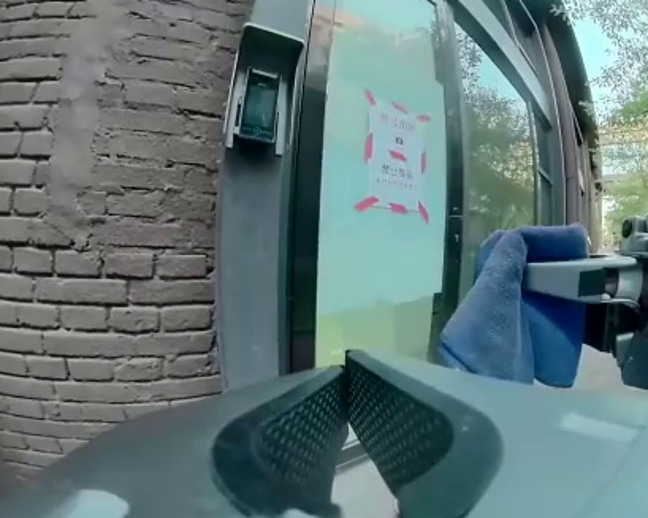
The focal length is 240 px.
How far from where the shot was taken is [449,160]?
97.7 cm

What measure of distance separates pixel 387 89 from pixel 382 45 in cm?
22.7

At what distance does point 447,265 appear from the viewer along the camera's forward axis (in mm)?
1037

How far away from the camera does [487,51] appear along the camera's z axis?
1.241m

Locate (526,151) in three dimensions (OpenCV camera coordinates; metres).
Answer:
(1.850, -0.960, 1.615)

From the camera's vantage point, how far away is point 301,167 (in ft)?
2.280

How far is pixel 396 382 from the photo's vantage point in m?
0.078

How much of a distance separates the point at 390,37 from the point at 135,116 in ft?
3.420

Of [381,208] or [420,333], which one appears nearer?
[381,208]

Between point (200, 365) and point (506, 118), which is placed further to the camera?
point (506, 118)

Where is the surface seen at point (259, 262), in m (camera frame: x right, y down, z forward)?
(-0.137, 0.008, 0.499)

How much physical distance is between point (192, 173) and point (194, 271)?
0.759 feet

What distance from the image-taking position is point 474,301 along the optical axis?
0.164 m

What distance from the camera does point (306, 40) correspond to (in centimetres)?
63.0

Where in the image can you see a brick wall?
(73,201)

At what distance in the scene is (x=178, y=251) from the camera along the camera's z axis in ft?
1.704

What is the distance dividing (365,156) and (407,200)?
25.4 cm

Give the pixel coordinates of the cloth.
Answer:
(520,306)

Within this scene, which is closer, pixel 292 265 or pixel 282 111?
pixel 282 111
